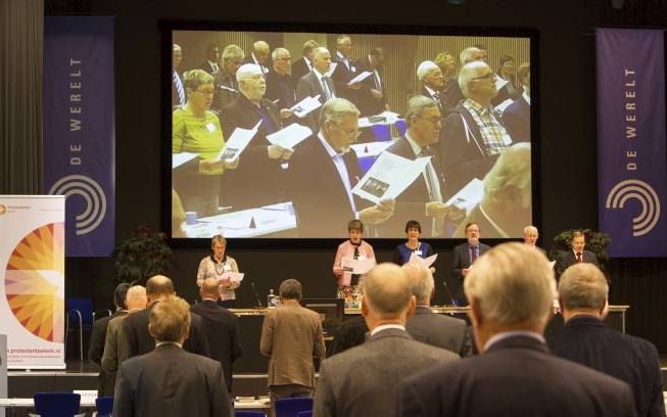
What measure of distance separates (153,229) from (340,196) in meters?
2.46

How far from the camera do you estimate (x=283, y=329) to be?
320 inches

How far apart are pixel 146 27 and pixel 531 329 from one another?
12.8 m

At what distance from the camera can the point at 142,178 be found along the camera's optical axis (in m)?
14.2

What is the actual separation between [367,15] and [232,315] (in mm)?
7562

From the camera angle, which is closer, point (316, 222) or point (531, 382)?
point (531, 382)

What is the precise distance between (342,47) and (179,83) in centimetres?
219

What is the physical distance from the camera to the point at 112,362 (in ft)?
23.0

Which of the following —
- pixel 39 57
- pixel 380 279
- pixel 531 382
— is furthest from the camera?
pixel 39 57

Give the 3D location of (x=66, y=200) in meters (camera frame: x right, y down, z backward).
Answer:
(-3.33, -0.10, -13.48)

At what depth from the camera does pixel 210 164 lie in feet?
46.0

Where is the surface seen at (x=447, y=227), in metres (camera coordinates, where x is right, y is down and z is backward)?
(1.51, 0.25, -14.25)

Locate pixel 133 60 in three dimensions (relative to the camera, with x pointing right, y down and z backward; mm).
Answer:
(-2636, -1944, -14227)

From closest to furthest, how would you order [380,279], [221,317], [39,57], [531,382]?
[531,382]
[380,279]
[221,317]
[39,57]

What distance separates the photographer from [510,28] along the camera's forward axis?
1459 cm

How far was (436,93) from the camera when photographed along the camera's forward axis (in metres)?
14.4

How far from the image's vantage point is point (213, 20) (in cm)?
1413

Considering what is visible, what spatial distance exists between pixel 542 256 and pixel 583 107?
1337 cm

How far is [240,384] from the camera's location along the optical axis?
1108cm

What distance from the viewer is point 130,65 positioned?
1423 cm

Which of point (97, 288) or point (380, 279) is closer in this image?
point (380, 279)

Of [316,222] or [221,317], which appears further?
[316,222]

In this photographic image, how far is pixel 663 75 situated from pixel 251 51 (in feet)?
18.0
